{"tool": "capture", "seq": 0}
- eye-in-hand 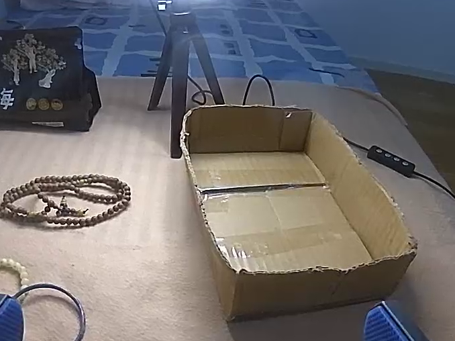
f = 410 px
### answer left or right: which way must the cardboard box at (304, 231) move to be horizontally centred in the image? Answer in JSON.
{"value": "left"}

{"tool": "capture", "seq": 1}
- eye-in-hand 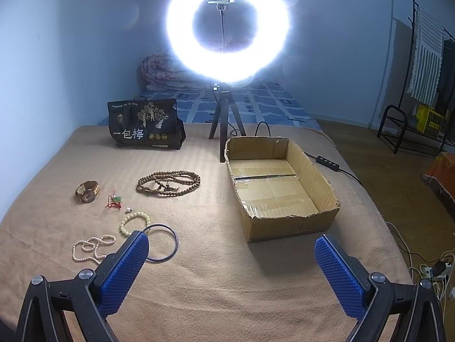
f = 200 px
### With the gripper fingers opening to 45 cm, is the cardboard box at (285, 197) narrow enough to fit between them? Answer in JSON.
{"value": true}

